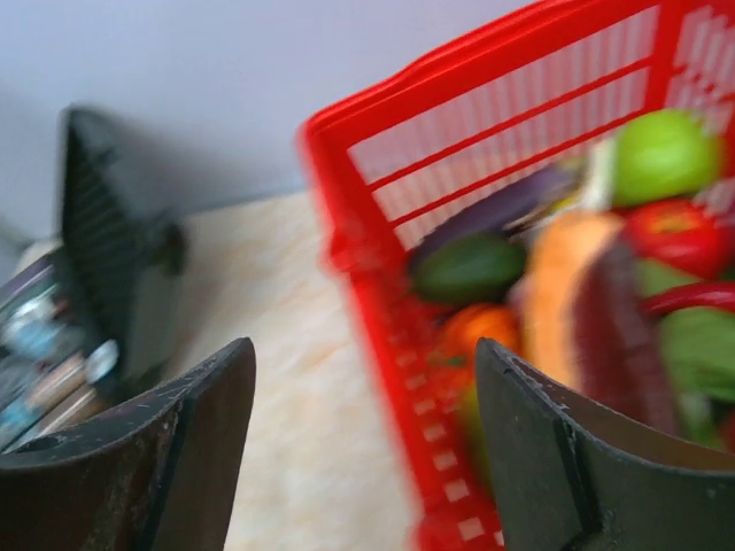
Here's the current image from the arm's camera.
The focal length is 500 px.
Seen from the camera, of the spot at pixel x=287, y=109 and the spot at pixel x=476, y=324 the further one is the spot at pixel x=287, y=109.
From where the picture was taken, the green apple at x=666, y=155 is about 37 centimeters away.
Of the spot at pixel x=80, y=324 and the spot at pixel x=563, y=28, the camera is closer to the spot at pixel x=563, y=28.
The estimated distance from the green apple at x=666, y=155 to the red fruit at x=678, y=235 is 6 centimeters.
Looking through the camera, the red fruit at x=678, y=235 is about 35 centimeters away.
